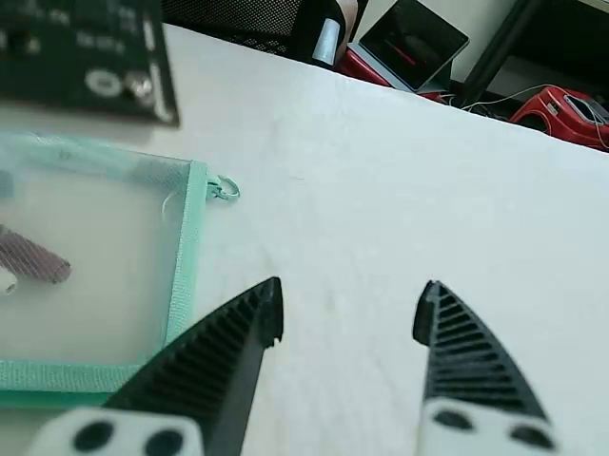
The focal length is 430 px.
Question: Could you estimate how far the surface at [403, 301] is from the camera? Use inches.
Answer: The surface at [403, 301] sits about 11.0 in away.

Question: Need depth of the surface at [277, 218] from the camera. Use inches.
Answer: Somewhere near 11.7 in.

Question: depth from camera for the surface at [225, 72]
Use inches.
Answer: 15.7 in.

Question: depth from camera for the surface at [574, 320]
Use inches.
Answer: I'd estimate 12.2 in.

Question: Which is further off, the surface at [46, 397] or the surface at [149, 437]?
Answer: It's the surface at [46, 397].

